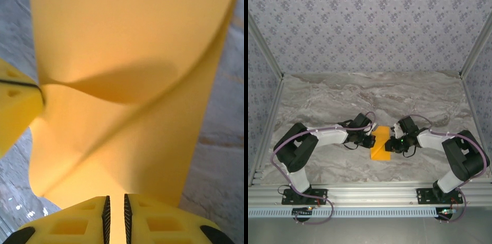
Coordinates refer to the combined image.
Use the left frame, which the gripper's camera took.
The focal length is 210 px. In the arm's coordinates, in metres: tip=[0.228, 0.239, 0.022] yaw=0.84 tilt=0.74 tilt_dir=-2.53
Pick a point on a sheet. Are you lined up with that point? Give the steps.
Sheet: pixel (130, 53)
Going straight down, the gripper lands at: (129, 195)
Gap right in the picture ≈ 0.001 m
Gap up in the picture ≈ 0.066 m
Picture right, in the arm's axes = (cos(yaw), sin(yaw)) = (cos(0.84), sin(0.84)) = (0.667, 0.745)
Picture up, in the arm's axes = (-sin(yaw), cos(yaw)) = (-0.745, 0.667)
Move = gap right × picture right + gap up × picture up = 0.001 × (0.667, 0.745) + 0.066 × (-0.745, 0.667) = (-0.049, 0.045) m
Target = tip + move = (0.228, 0.239) + (-0.049, 0.045) = (0.179, 0.284) m
Distance to move = √((-0.049)² + 0.045²) = 0.067 m
Lined up (within 0.02 m)? 0.067 ≥ 0.02, so no
